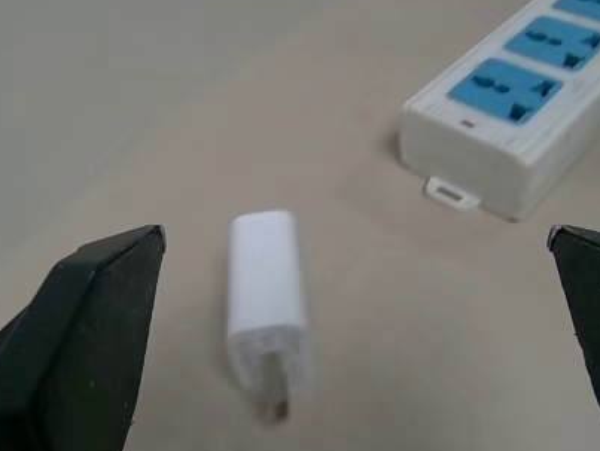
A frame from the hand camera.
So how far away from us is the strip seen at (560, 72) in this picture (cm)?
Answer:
24.0 cm
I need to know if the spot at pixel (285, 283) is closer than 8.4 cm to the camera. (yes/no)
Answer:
no
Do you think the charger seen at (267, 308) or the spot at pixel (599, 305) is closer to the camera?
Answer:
the spot at pixel (599, 305)
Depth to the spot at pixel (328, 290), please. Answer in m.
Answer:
0.233 m
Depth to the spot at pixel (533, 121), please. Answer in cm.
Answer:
22.5 cm
